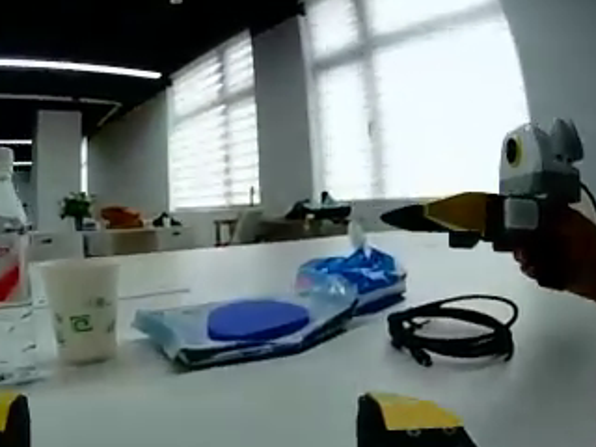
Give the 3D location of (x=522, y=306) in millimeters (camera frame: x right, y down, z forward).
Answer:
(295, 103, 442)

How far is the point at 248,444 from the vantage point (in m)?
0.194

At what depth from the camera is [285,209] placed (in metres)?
3.553

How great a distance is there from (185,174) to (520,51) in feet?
13.362

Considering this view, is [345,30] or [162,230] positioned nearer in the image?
[345,30]

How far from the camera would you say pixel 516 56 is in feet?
6.665

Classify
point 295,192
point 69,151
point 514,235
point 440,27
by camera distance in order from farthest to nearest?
point 69,151, point 295,192, point 440,27, point 514,235

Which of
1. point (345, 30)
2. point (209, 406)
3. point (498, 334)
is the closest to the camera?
point (209, 406)

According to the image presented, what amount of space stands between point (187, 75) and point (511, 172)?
512.7 centimetres

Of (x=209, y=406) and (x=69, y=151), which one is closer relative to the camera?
(x=209, y=406)

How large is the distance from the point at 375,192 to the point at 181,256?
2066mm

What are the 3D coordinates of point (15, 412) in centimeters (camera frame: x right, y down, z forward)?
(-7.1, 5.2, 7.6)

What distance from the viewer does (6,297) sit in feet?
0.727

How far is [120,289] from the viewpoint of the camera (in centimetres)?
60.3

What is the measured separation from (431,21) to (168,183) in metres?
3.945

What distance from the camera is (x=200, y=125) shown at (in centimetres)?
459.7

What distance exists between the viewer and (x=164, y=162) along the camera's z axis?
5.157 meters

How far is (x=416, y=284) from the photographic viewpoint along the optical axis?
0.634m

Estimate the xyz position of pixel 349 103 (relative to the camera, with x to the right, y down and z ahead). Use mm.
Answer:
(438, -946, 3063)

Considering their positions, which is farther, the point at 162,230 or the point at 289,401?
the point at 162,230

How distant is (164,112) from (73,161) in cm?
158.5

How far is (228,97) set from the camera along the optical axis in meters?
4.197

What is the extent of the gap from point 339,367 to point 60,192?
18.978ft
